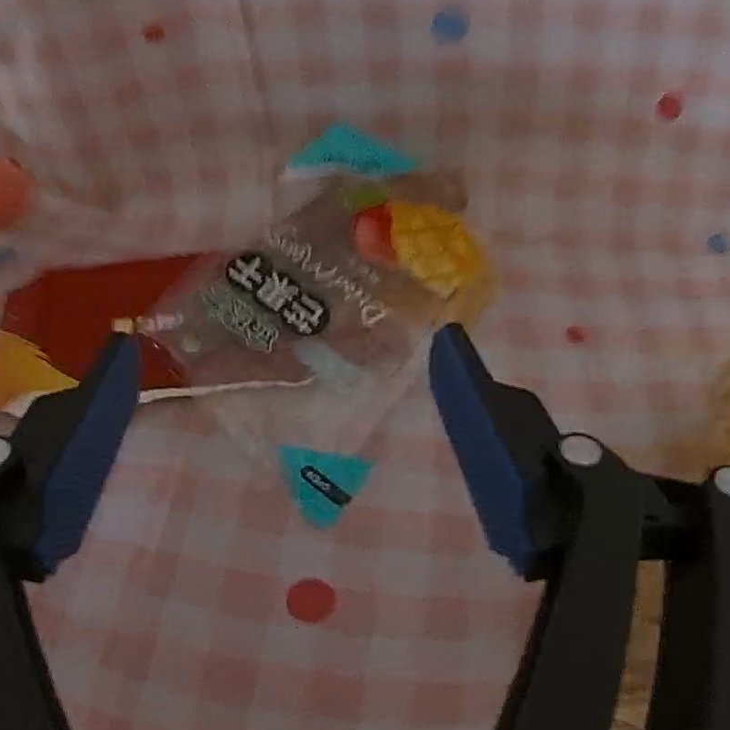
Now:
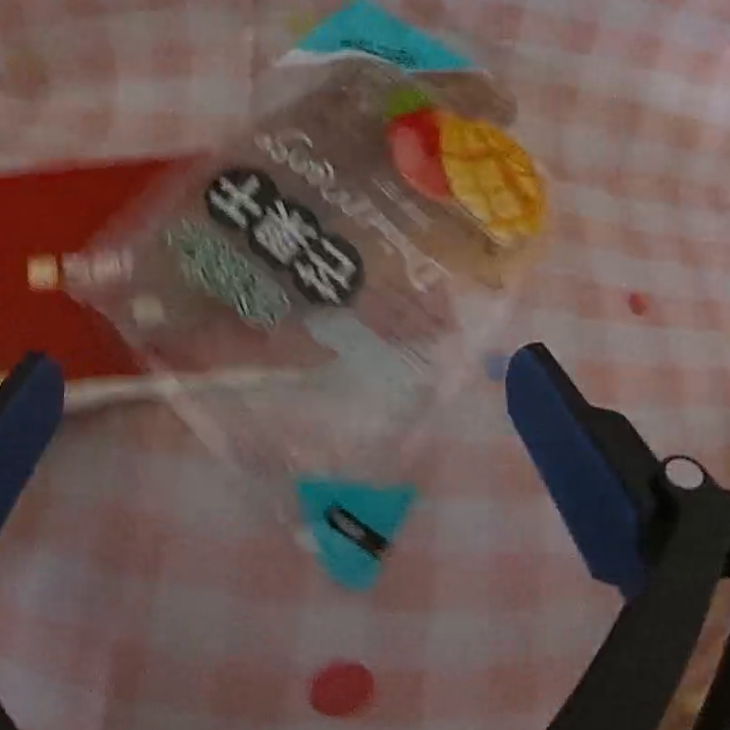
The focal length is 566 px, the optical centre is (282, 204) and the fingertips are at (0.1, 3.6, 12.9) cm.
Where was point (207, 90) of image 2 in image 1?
[240, 200]
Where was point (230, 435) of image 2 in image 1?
[239, 421]
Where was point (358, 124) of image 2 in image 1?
[332, 218]
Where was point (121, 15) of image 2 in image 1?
[173, 149]
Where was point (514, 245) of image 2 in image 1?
[449, 293]
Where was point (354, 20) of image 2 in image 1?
[332, 142]
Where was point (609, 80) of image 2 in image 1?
[549, 159]
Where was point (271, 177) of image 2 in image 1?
[268, 257]
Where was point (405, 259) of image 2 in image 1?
[360, 305]
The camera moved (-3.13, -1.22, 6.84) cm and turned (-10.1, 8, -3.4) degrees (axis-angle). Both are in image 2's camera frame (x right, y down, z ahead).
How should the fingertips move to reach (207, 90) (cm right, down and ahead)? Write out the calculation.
Match in image 1: (240, 200)
Lens distortion: small
With the camera's turn undone = (240, 200) rotated by (10.1, -8, 3.4) degrees = (161, 93)
Disparity in x = 161 - 207 = -46 px
Pixels from centre = 161 - 282 = -121 px
Depth = (focal length * move right - pixels from centre * move ahead) / disparity = (566 * (-3.13) - (-121) * 6.84) / (-46) = (-1771.58 - (-827.64)) / (-46) = -943.94 / (-46) = 20.5 cm
Right of the camera = (x - centre x) * depth / focal length = (207 - 282) * 20.5 / 566 = -2.7 cm
Down from the camera = (y - centre y) * depth / focal length = (90 - 204) * 20.5 / 566 = -4.1 cm
From the fingertips = (right, down, depth) - fingertips = (-2.7, -4.1, 20.5) - (0.1, 3.6, 12.9) = (-2.8, -7.7, 7.6) cm
Is that point where the fingertips would close? no
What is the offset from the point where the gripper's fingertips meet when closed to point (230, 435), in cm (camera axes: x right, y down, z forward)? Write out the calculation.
Match in image 1: (239, 421)
Lens distortion: large, but it has little effect on this depth
With the camera's turn undone = (239, 421) rotated by (10.1, -8, 3.4) degrees = (152, 311)
Disparity in y = 311 - 435 = -124 px
Pixels from centre = 311 - 204 = 107 px
Depth = (focal length * move down - pixels from centre * move ahead) / disparity = (566 * (-1.22) - 107 * 6.84) / (-124) = (-690.52 - 731.88) / (-124) = -1422.4 / (-124) = 11.5 cm
Right of the camera ~ -1.1 cm
Down from the camera ~ 5.0 cm
From the fingertips = (right, down, depth) - fingertips = (-1.1, 5.0, 11.5) - (0.1, 3.6, 12.9) = (-1.2, 1.4, -1.4) cm
Is that point where the fingertips would close? yes
